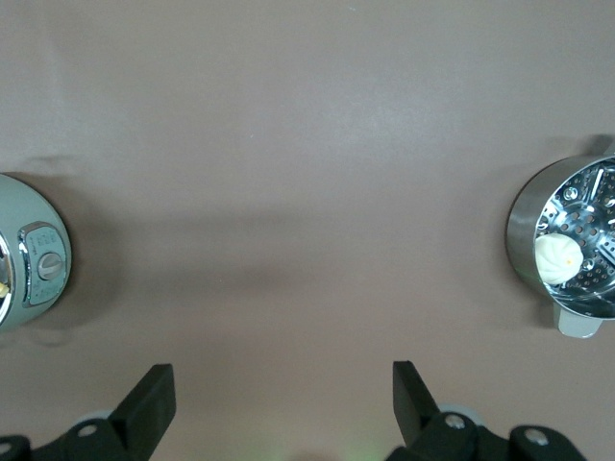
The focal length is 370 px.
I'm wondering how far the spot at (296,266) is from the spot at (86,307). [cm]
about 36.9 centimetres
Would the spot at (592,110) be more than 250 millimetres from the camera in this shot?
yes
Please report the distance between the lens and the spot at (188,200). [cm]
about 59.3 centimetres
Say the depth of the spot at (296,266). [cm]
about 60.9 centimetres
